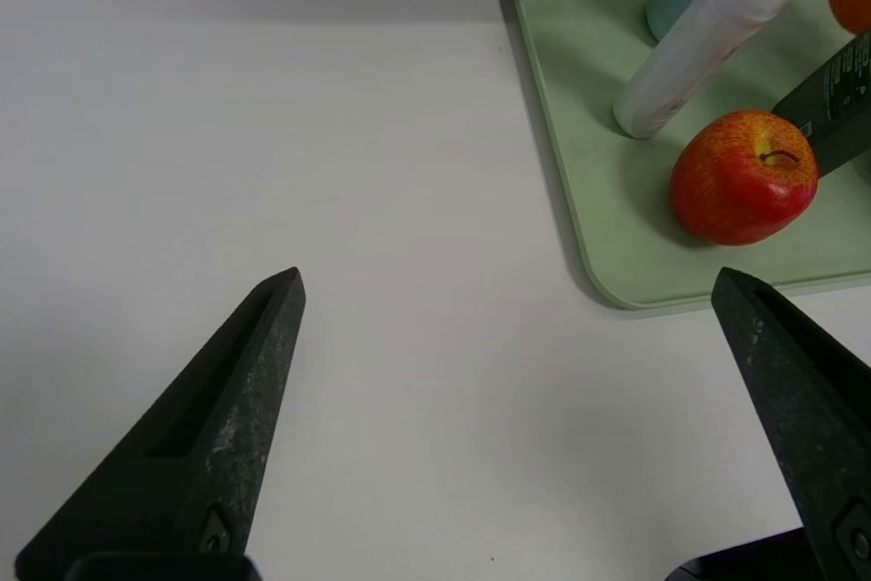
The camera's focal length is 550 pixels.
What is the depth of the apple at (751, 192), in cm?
32.0
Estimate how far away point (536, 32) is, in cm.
39.4
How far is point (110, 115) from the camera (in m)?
0.308
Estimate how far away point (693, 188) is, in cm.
33.2
